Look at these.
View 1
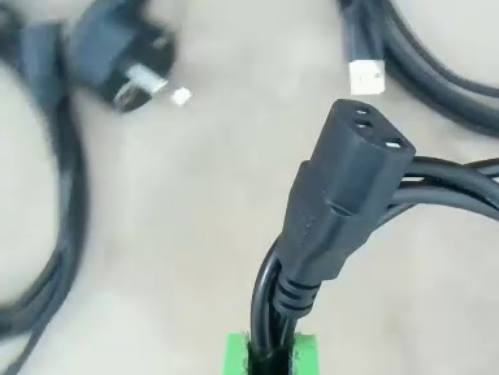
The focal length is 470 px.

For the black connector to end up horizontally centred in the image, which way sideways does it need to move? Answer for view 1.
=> left
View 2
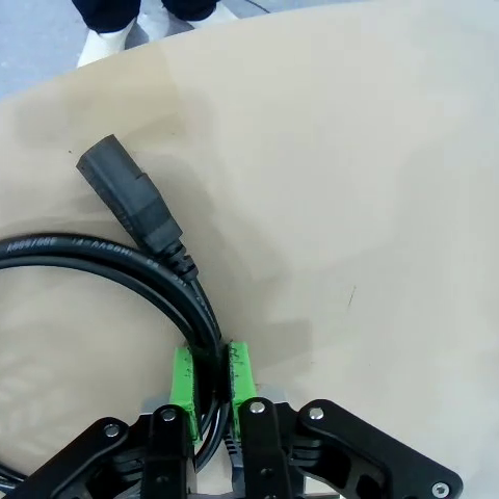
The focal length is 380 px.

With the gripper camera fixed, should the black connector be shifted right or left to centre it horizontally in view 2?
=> right
